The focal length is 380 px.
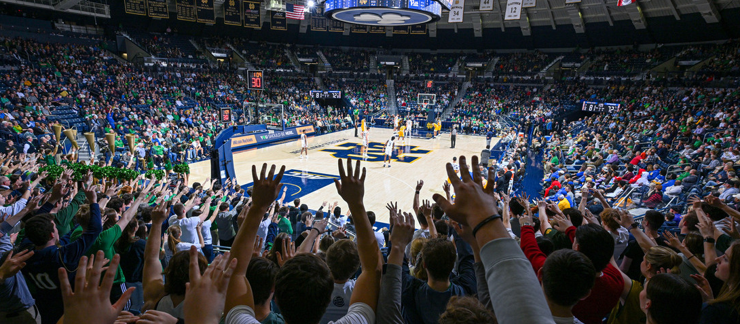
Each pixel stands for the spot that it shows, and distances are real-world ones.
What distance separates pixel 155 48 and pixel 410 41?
1051 inches

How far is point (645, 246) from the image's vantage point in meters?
3.48

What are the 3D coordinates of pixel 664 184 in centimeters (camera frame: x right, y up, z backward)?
(811, -62, -1075)

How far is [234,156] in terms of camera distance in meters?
19.8

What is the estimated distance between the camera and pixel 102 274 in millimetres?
3901

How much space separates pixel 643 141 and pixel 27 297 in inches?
744

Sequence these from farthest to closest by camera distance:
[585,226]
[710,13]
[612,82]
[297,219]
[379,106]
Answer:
[379,106] → [612,82] → [710,13] → [297,219] → [585,226]

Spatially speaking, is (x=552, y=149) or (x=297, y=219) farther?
(x=552, y=149)

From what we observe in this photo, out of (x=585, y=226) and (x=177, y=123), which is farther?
(x=177, y=123)

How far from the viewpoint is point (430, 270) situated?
2.31m

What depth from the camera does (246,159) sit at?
19.0 m

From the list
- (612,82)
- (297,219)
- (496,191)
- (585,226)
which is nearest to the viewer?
(585,226)

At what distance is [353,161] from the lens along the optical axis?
64.8ft

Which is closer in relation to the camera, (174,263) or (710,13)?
(174,263)

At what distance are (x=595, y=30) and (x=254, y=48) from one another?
32196mm

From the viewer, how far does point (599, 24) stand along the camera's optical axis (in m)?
32.7

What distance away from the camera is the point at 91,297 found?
1.45 meters

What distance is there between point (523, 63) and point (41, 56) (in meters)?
39.7

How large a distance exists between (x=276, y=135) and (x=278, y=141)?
0.42 metres

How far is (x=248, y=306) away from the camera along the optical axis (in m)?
1.72

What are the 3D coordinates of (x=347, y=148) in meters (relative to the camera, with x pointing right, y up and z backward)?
(-1.40, 0.84, -23.59)

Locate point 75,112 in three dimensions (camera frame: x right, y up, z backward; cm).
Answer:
(-1391, 233, -1755)

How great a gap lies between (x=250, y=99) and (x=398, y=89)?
59.4ft
